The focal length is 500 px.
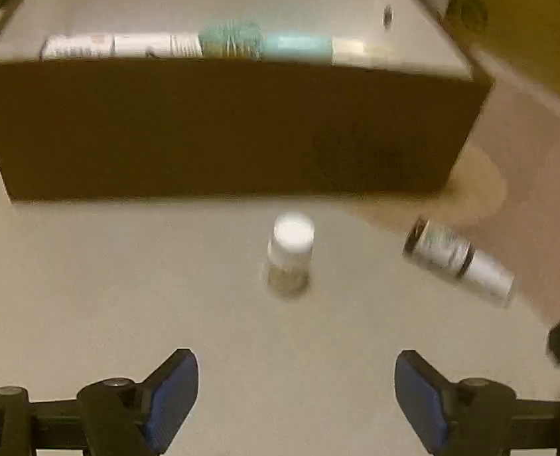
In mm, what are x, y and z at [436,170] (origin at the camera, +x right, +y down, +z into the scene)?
(121, -45, 368)

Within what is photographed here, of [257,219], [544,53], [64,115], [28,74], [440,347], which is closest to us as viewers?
[28,74]

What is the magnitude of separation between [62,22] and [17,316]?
1.053 feet

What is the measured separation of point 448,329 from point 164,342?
184 millimetres

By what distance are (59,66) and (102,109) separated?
0.128 ft

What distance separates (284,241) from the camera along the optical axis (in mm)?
281

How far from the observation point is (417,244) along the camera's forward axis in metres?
0.335

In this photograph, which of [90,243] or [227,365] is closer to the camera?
[227,365]

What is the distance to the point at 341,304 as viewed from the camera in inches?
12.37

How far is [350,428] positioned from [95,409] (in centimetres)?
20.5

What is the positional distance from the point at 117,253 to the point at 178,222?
0.048m

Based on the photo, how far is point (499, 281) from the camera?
12.88 inches

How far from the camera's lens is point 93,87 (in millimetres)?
266

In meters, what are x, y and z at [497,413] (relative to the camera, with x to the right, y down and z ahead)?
(0.042, 0.035, 0.083)

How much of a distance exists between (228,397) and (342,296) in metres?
0.101

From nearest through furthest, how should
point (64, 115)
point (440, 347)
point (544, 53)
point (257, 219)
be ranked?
1. point (64, 115)
2. point (440, 347)
3. point (257, 219)
4. point (544, 53)

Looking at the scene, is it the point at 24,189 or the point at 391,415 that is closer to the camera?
the point at 391,415

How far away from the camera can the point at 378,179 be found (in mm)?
366

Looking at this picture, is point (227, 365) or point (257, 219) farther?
point (257, 219)

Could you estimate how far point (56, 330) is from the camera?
0.272 m

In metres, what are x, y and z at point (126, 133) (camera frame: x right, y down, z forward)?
(-0.096, -0.059, 0.297)

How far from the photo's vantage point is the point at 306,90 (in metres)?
0.292

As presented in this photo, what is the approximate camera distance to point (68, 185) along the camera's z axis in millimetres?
321
